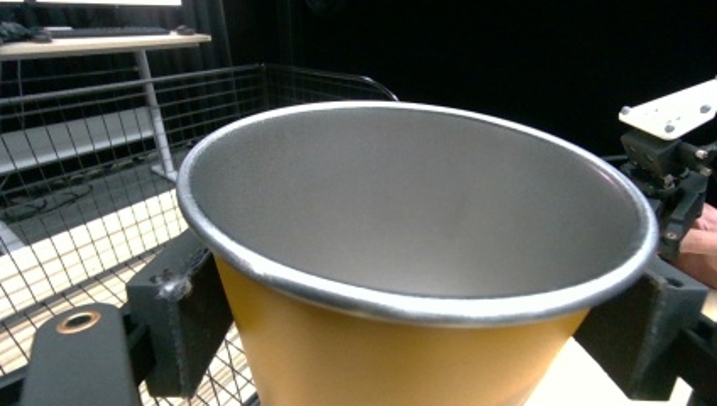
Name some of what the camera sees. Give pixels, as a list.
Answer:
- cup [406, 254]

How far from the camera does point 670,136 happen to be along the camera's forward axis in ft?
0.909

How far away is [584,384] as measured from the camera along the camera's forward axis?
0.254m

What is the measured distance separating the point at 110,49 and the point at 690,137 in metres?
1.664

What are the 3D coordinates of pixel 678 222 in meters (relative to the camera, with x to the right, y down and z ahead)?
(0.240, 0.014, 0.273)

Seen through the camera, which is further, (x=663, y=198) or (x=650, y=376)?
(x=663, y=198)

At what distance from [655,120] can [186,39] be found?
174.2 cm

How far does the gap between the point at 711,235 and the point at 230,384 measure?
382mm

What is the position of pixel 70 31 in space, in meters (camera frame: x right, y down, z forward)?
(-1.143, -0.681, 1.443)

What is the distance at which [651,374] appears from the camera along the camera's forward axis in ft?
0.230

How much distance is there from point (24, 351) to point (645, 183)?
1.646 feet

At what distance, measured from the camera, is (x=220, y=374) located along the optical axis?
255 millimetres

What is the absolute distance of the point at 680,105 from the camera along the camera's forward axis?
29.0 cm

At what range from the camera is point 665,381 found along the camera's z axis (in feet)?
0.233

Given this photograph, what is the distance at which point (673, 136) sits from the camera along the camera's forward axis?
0.904ft

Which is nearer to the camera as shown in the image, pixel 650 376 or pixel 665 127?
pixel 650 376

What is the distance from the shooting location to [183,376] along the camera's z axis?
0.226ft
